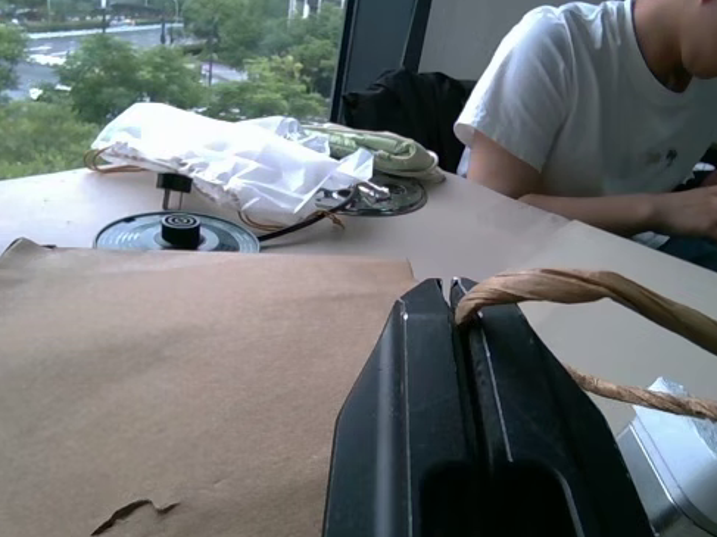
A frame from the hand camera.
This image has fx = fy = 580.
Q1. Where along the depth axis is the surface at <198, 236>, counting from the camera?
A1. 48.1 centimeters

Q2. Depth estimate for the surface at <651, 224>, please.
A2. 81.2 centimeters

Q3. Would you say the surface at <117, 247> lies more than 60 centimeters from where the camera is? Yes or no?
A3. no

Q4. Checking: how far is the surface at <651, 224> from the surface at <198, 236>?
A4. 64.5 centimeters

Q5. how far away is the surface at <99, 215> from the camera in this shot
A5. 51.0 centimeters

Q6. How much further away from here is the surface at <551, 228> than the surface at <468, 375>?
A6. 65.7 centimeters

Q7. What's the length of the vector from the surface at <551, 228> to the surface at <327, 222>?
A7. 31.2 centimeters

